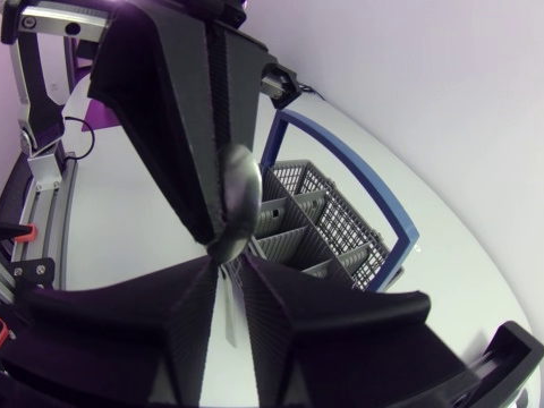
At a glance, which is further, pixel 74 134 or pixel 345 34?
pixel 345 34

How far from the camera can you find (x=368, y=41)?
722mm

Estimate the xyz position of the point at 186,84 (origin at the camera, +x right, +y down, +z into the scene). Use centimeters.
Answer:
(-2.4, -3.5, 6.6)

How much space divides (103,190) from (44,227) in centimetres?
15.0

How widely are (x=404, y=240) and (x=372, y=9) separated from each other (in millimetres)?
872

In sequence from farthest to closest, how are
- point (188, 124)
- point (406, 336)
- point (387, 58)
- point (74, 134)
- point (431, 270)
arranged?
1. point (387, 58)
2. point (74, 134)
3. point (431, 270)
4. point (188, 124)
5. point (406, 336)

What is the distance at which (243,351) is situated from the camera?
0.28m

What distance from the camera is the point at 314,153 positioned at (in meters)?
0.65

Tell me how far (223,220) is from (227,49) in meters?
0.07

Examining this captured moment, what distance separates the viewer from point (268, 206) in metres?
0.32

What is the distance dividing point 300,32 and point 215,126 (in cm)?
120.8

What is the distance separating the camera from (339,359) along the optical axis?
3.6 centimetres

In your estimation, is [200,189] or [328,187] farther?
[328,187]

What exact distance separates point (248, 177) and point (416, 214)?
0.60 metres

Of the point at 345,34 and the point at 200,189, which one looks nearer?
the point at 200,189

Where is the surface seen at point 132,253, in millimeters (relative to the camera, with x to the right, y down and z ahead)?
(-203, 76, 335)

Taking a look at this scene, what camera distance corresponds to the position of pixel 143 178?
45.3cm

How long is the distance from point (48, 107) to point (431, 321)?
29.06 inches

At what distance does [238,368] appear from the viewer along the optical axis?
259 millimetres

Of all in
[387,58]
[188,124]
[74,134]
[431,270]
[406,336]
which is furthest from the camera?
[387,58]

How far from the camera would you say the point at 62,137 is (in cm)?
49.2

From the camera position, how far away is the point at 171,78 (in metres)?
0.06

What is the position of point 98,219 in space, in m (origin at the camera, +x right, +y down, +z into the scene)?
(-0.287, 0.029, 0.359)
